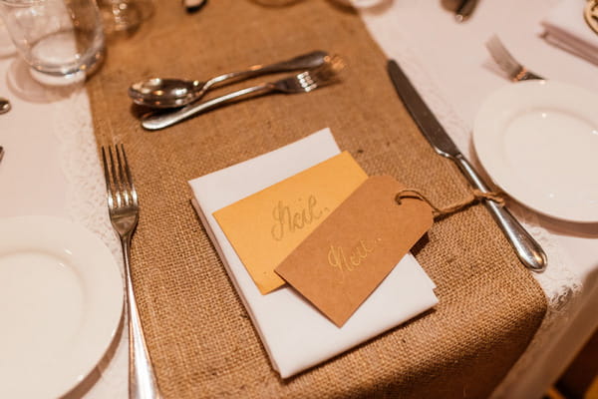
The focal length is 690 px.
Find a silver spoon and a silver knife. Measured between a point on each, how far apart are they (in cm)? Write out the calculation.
Silver spoon: at (198, 89), depth ≈ 62.0 cm
Silver knife: at (467, 170), depth ≈ 58.0 cm
Offset across the image ≈ 24.3 cm
Depth offset = 62.0 - 58.0 = 4.0 cm
Distance = sqrt(offset across the image^2 + depth offset^2) = sqrt(24.3^2 + 4.0^2) = 24.6 cm
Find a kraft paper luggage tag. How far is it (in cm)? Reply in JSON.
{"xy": [356, 247], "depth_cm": 51.1}
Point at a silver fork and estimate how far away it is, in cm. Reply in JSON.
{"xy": [243, 94], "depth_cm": 62.1}
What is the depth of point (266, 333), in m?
0.480
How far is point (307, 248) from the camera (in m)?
0.507
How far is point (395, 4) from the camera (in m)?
0.709
